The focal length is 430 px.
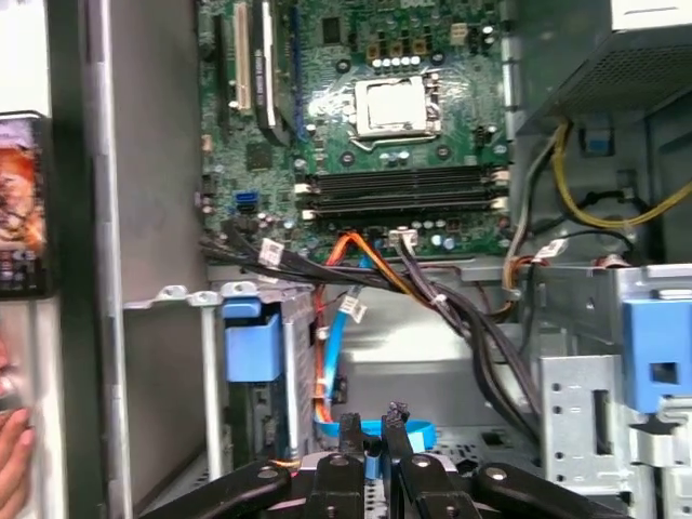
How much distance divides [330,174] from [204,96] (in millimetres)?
127

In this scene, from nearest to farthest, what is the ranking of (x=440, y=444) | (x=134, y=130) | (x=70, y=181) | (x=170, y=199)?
(x=70, y=181) < (x=134, y=130) < (x=170, y=199) < (x=440, y=444)

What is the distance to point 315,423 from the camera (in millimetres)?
260

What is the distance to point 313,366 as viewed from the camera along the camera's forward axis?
274 millimetres

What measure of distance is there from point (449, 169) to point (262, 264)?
0.524ft

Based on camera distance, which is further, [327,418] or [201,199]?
[201,199]

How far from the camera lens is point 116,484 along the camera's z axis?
19.9cm

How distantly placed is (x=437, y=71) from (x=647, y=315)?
241 millimetres

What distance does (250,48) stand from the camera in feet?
1.114

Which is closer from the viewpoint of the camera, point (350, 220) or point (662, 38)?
point (662, 38)

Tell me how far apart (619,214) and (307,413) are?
27.7 centimetres

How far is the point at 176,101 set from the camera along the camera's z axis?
0.319 meters

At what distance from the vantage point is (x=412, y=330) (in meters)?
0.354

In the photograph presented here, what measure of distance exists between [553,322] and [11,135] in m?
0.464

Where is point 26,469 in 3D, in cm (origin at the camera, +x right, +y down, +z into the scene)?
(-28.7, 18.4, 37.9)

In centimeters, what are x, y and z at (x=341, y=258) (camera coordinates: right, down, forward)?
(-0.4, -0.4, 30.2)

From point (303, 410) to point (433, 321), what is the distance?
0.157 meters

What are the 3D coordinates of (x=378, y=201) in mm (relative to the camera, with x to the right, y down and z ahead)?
(25, -48, 328)

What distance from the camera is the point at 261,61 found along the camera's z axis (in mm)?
276

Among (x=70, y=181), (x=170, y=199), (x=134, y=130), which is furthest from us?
(x=170, y=199)

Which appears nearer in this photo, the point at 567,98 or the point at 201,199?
the point at 567,98

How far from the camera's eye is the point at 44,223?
0.375m

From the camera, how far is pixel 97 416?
0.193m
